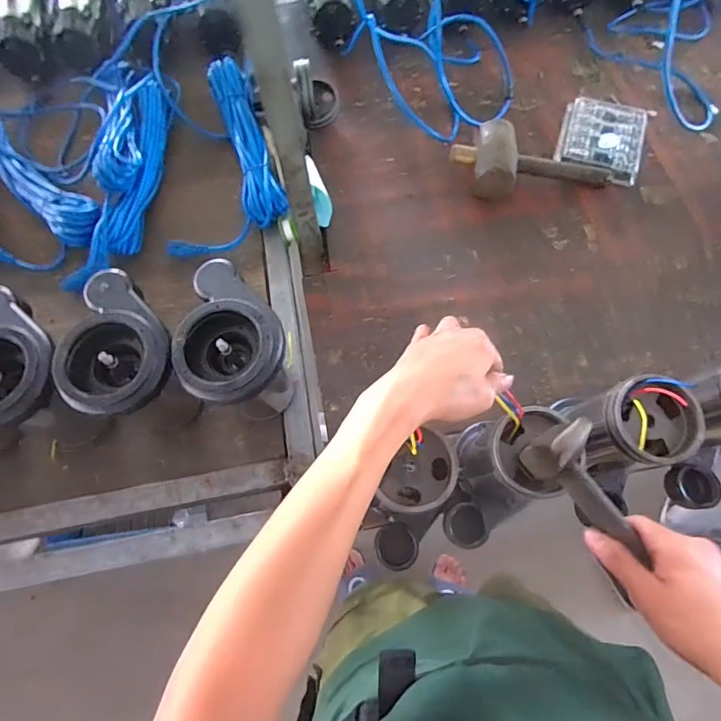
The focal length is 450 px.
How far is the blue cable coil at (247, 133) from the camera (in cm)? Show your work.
Endpoints: (223, 57), (271, 226)
Actual size ≈ 30.7 cm
Size in pixels = √((271 − 223)² + (226 − 57)²) = 176 px
Distance = focal length × actual size ÷ size in pixels = 450 × 30.7 ÷ 176 = 78.5 cm
